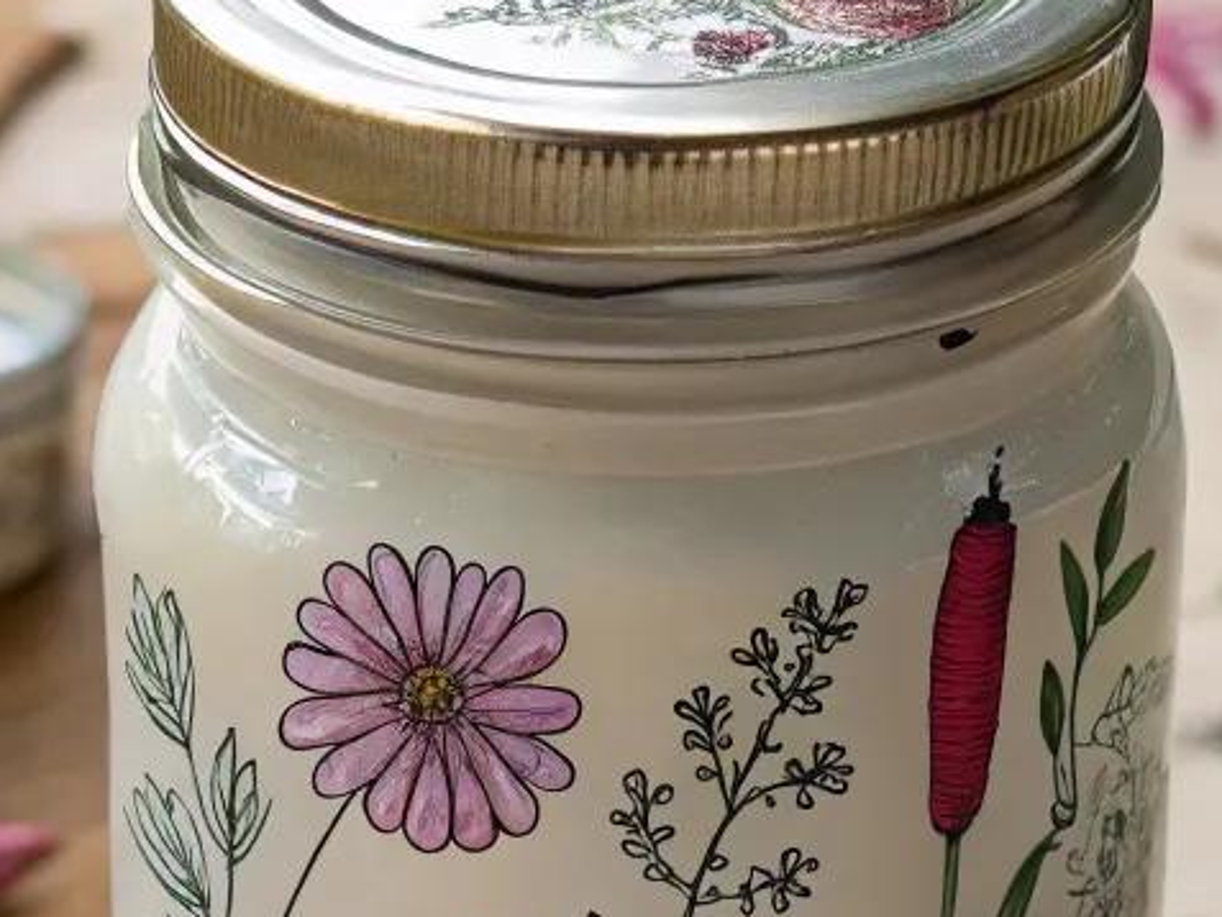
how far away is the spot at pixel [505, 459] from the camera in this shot ~51.7 centimetres
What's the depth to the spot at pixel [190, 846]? ~54.7 centimetres
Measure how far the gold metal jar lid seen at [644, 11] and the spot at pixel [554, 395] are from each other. ~3.4 centimetres
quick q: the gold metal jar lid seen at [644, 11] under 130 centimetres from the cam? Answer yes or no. yes
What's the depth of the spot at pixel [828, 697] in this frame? ~52.2 centimetres
